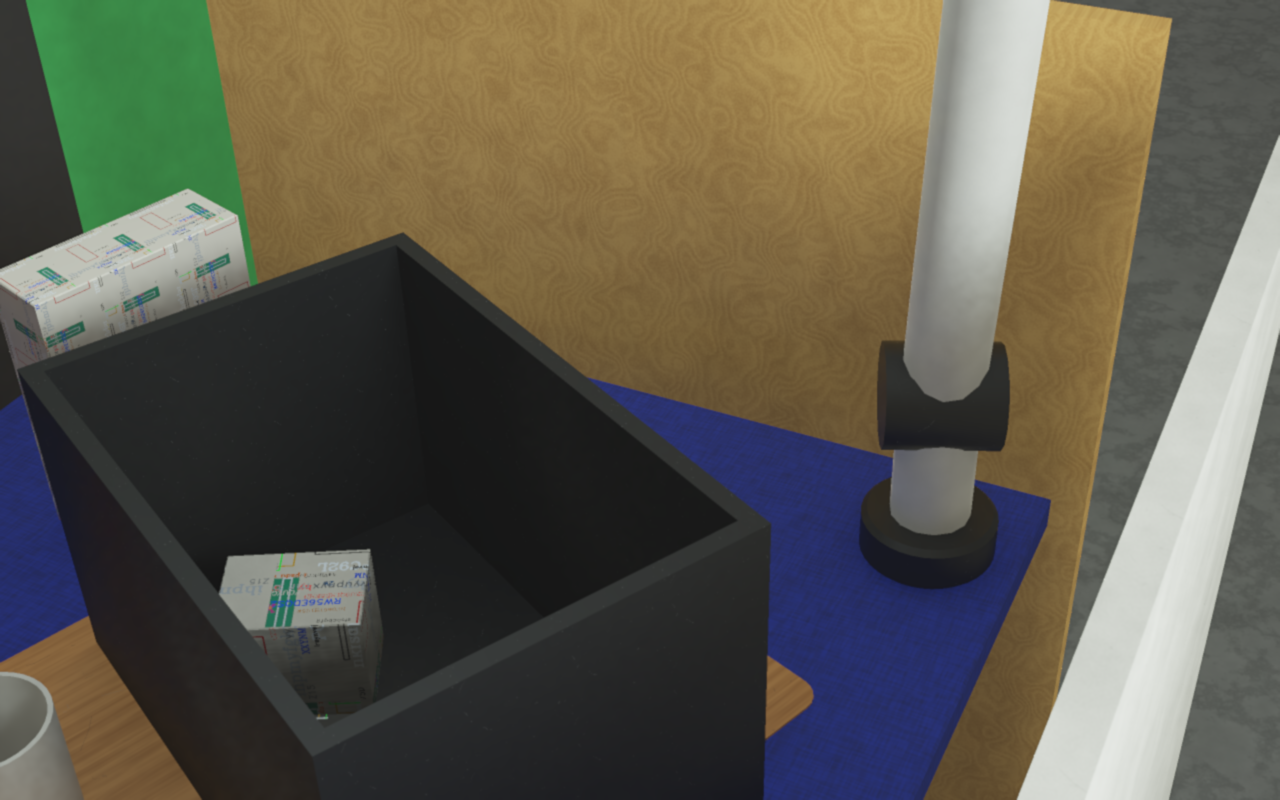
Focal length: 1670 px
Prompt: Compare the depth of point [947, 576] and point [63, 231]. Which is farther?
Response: point [63, 231]

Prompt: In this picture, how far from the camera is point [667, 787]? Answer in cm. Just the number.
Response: 90.8

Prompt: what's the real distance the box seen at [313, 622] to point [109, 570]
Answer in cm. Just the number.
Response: 12.2

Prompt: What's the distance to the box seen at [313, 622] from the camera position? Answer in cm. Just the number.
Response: 100.6

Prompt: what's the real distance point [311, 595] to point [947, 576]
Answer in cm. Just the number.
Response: 42.0

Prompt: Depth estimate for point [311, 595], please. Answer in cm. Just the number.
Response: 102.6

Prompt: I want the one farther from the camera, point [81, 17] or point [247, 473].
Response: point [81, 17]

